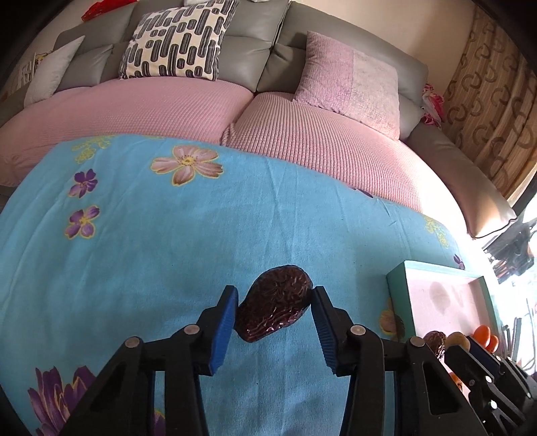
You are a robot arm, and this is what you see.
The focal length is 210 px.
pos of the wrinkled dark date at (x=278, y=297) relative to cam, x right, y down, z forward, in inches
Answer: [0.2, 1.4, 4.6]
